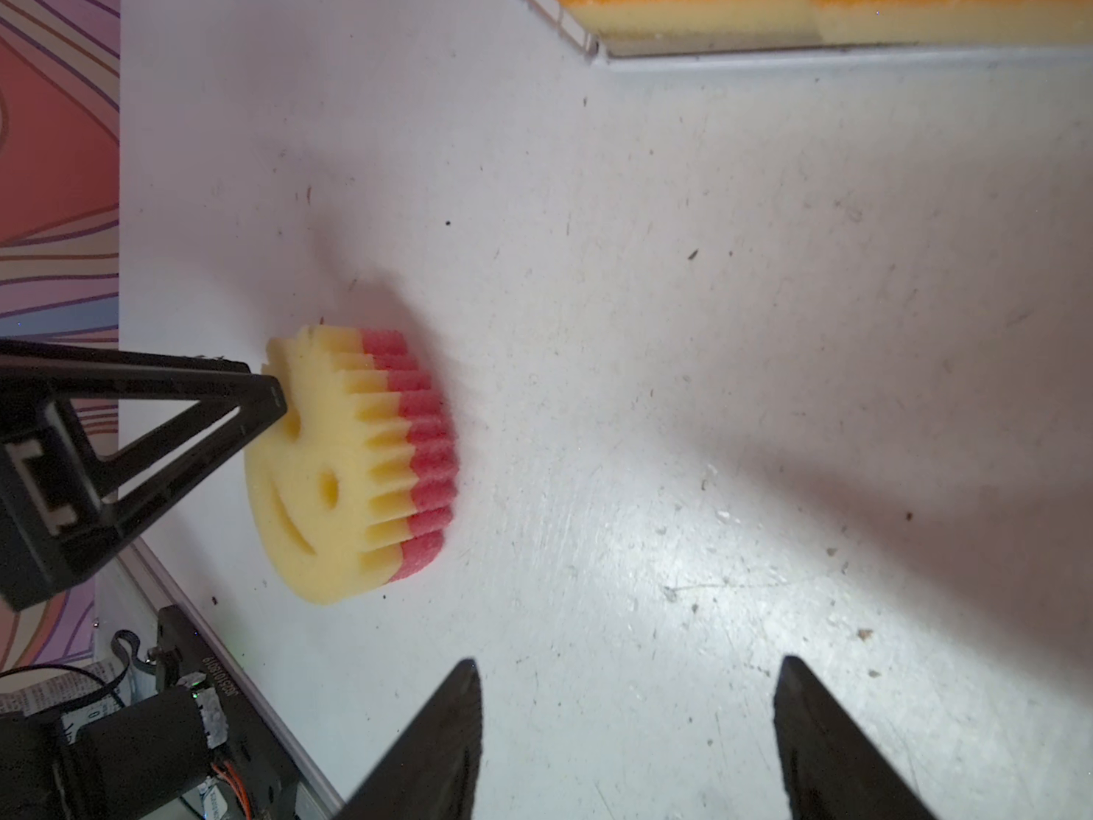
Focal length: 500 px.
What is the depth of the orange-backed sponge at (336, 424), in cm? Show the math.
Real size: about 9.8 cm
Opposite edges: (304, 327), (388, 580)
Size in the image = sqrt((388 - 304)^2 + (580 - 327)^2) = 267 px
Depth = focal length * real size / size in the image = 500 * 9.8 / 267 = 18.4 cm
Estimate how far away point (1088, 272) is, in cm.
10.0
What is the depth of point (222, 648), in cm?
34.9
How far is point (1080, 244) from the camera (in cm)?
10.1
